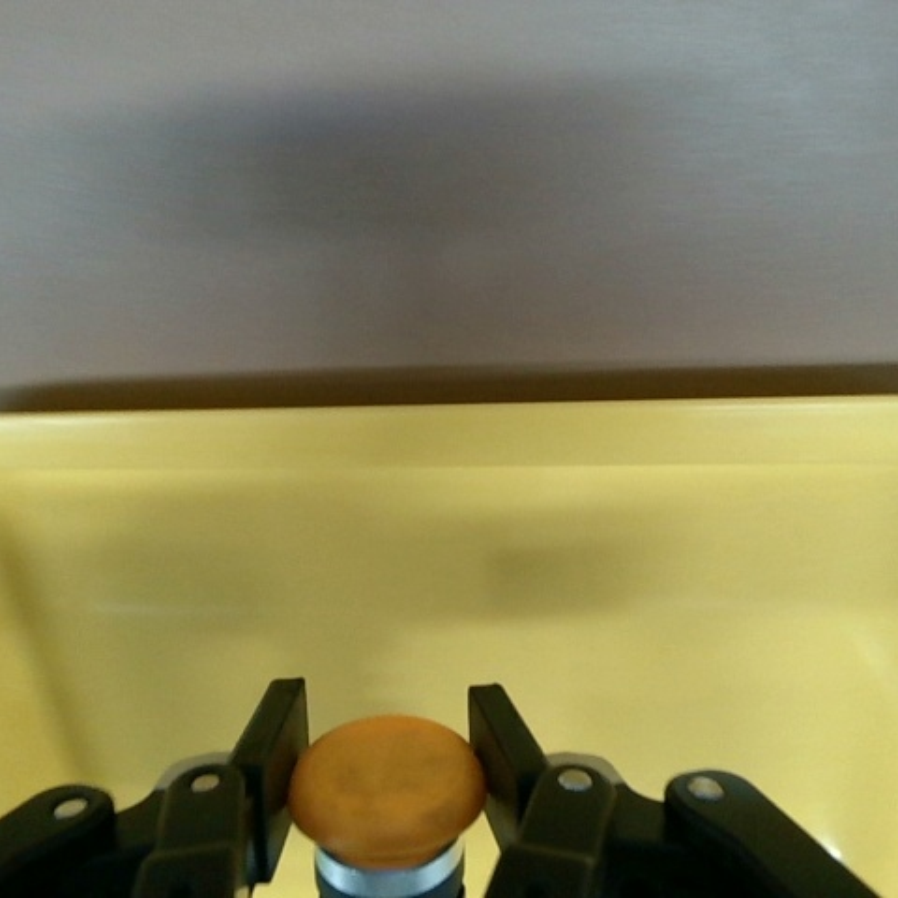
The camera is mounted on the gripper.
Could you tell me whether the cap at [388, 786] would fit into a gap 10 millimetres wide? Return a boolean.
False

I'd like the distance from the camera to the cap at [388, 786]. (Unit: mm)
127

